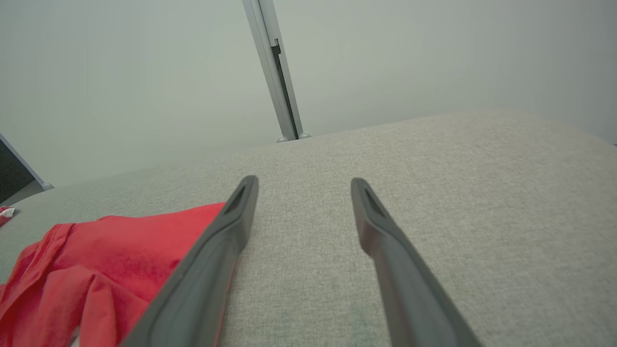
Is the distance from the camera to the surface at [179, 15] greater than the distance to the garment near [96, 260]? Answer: Yes
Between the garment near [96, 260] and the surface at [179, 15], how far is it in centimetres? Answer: Approximately 59.2 cm
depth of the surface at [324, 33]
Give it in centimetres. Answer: Approximately 55.9 cm
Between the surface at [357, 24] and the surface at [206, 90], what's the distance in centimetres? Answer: Approximately 42.7 cm
